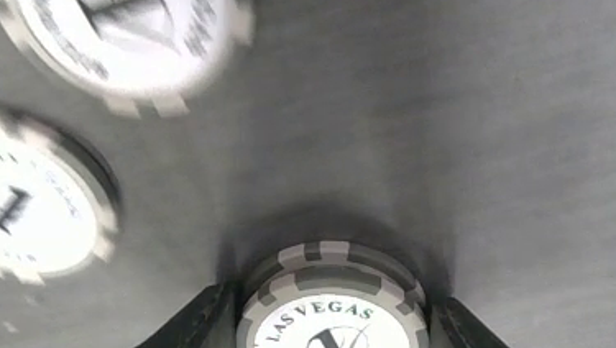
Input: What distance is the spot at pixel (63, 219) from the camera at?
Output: 13.8 cm
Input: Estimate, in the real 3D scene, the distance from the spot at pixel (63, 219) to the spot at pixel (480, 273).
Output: 8.3 cm
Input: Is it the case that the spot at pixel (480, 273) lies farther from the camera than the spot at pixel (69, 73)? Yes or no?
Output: yes
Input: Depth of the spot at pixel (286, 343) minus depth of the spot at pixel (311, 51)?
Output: 2.6 cm
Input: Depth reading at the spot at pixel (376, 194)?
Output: 13.2 cm
